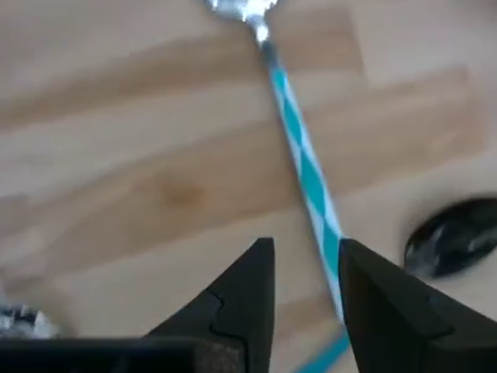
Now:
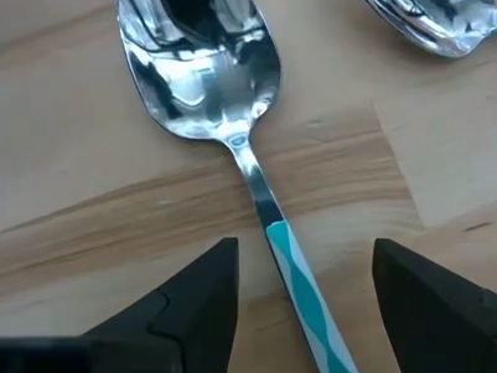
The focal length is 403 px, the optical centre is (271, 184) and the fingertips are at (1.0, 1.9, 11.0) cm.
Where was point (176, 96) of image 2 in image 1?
out of view
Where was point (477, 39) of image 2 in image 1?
out of view
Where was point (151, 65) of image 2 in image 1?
out of view
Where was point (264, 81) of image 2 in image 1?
out of view
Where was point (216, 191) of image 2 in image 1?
[239, 52]
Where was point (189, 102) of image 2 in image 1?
out of view
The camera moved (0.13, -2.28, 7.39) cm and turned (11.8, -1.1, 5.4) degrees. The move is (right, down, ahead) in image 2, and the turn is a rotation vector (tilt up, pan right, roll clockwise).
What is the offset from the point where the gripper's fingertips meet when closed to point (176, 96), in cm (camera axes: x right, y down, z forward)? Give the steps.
Match in image 1: out of view, so can't triangulate
Estimated depth ≈ 11.6 cm
Right of the camera = (x - centre x) * depth / focal length = (176 - 271) * 11.6 / 403 = -2.7 cm
Down from the camera = (y - centre y) * depth / focal length = (96 - 184) * 11.6 / 403 = -2.5 cm
Offset = (right, down, depth) - fingertips = (-2.7, -2.5, 11.6) - (1.0, 1.9, 11.0) = (-3.7, -4.4, 0.6) cm
Between the fingers? no
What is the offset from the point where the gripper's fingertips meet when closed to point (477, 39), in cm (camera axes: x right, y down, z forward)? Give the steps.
Match in image 1: out of view, so can't triangulate
Estimated depth ≈ 12.4 cm
Right of the camera = (x - centre x) * depth / focal length = (477 - 271) * 12.4 / 403 = 6.3 cm
Down from the camera = (y - centre y) * depth / focal length = (39 - 184) * 12.4 / 403 = -4.5 cm
Offset = (right, down, depth) - fingertips = (6.3, -4.5, 12.4) - (1.0, 1.9, 11.0) = (5.3, -6.4, 1.4) cm
Between the fingers? no
